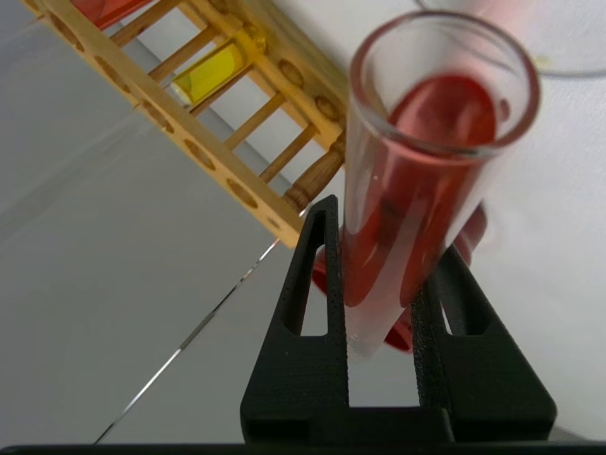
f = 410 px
**For this image, determine the depth of the spot at pixel <516, 210>.**
21.3 centimeters.

**I'm wondering how far the spot at pixel <247, 304> is from the spot at pixel <516, 210>.**
28.1 centimeters.

**In terms of depth, which comes first from the camera: the spot at pixel <275, 83> or the spot at pixel <79, 81>?**
The spot at pixel <275, 83>.

